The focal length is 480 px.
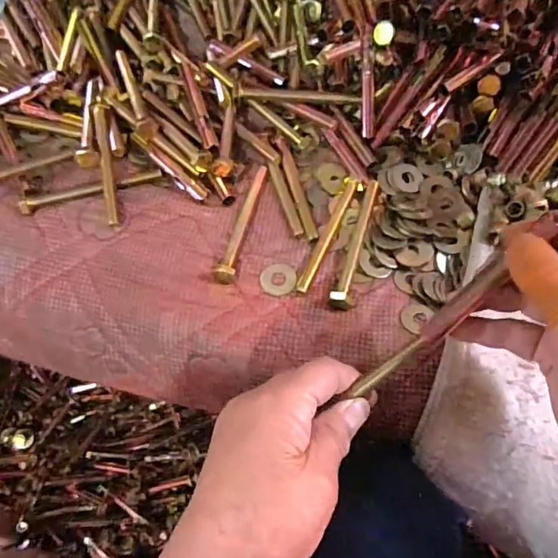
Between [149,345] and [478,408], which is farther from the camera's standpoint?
[149,345]

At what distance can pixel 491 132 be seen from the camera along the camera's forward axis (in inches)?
14.44

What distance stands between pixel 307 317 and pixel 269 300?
2.9 centimetres

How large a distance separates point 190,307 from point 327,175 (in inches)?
5.94

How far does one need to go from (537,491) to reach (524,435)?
0.030m

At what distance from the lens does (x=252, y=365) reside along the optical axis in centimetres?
30.4

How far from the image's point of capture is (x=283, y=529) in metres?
0.193

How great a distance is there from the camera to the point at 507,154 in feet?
1.175

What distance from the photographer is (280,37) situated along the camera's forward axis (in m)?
0.415

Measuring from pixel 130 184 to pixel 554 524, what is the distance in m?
0.354

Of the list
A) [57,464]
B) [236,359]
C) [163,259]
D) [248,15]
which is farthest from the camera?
[57,464]

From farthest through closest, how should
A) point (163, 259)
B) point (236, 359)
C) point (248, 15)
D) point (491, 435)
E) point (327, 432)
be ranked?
1. point (248, 15)
2. point (163, 259)
3. point (236, 359)
4. point (491, 435)
5. point (327, 432)

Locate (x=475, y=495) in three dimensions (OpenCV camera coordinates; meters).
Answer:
(0.111, 0.122, 0.269)

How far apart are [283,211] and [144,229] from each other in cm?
10.4

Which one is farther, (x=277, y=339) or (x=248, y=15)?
(x=248, y=15)

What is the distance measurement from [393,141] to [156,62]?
0.212 m

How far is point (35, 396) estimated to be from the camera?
2.242 ft

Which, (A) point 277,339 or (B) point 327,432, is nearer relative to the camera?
(B) point 327,432

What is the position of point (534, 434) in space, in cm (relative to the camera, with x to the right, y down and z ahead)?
(14.1, 8.6, 26.2)

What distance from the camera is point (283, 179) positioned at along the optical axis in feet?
1.219

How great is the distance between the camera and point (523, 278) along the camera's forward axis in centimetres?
21.9

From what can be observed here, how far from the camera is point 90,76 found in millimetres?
409

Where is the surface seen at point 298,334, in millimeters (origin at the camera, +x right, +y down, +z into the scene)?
(13, 36, 310)
